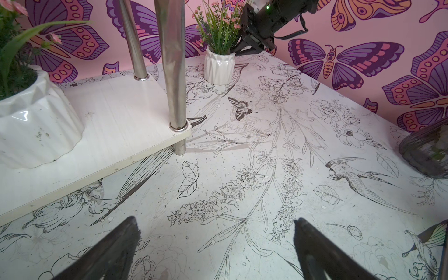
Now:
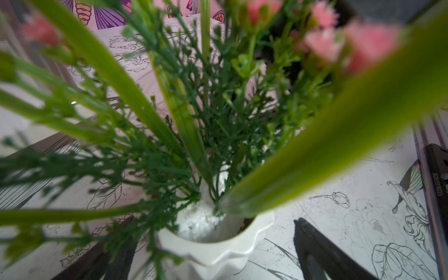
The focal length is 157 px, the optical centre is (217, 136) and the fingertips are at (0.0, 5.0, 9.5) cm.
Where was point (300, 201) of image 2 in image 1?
[318, 224]
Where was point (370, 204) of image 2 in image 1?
[381, 243]
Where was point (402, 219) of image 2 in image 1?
[409, 263]
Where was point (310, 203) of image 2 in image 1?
[327, 227]
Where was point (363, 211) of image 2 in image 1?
[373, 246]
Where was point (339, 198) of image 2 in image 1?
[353, 231]
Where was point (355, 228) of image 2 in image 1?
[362, 256]
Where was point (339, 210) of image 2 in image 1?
[351, 239]
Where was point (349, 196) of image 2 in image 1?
[363, 232]
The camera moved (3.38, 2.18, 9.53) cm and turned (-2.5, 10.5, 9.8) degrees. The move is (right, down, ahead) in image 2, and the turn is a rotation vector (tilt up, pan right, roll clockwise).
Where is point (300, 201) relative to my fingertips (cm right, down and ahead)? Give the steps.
In image 1: (318, 224)
Lens distortion: small
Corrected for the turn = (318, 224) rotated by (2.5, -10.5, -9.8) degrees = (291, 193)
Shift in x = 291 - 300 = -9 px, too small to triangulate
Estimated depth ≈ 18.7 cm
Right of the camera ≈ 9.9 cm
Down from the camera ≈ 7.2 cm
From the fingertips = (right, down, depth) - fingertips = (9.9, 7.2, 18.7) - (0.0, 5.0, 9.5) = (9.9, 2.2, 9.2) cm
If I closed now, would that point be between the fingertips? no
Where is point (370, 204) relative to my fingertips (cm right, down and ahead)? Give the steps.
In image 1: (381, 243)
Lens distortion: small
Corrected for the turn = (381, 243) rotated by (2.5, -10.5, -9.8) degrees = (339, 196)
Shift in x = 339 - 370 = -31 px
Pixels from centre = 339 - 217 = 122 px
Depth = (focal length × move right - pixels from centre × move ahead) / shift = (157 × 3.38 - 122 × 9.53) / (-31) = (530.66 - 1162.66) / (-31) = -632 / (-31) = 20.4 cm
Right of the camera ≈ 20.0 cm
Down from the camera ≈ 8.2 cm
From the fingertips = (right, down, depth) - fingertips = (20.0, 8.2, 20.4) - (0.0, 5.0, 9.5) = (20.0, 3.2, 10.9) cm
If I closed now, would that point be between the fingertips? no
